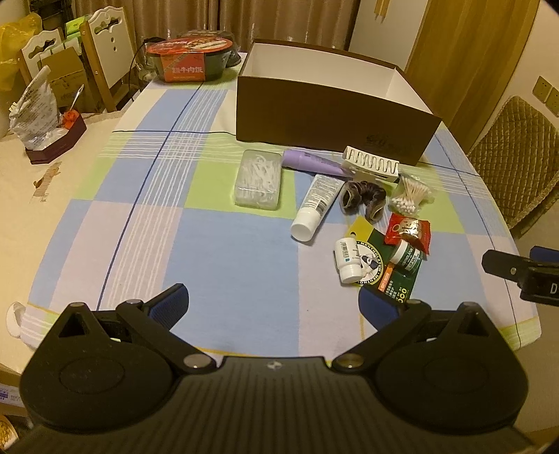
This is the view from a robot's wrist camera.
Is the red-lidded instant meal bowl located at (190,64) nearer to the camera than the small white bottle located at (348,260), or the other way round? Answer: the small white bottle
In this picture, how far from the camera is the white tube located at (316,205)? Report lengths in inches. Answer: approximately 12.4 inches
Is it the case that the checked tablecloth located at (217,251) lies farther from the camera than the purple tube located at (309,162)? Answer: nope
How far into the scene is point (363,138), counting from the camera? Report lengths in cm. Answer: approximately 40.1 centimeters
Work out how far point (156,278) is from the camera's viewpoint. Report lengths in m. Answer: approximately 0.261 meters
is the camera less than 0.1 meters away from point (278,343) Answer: nope
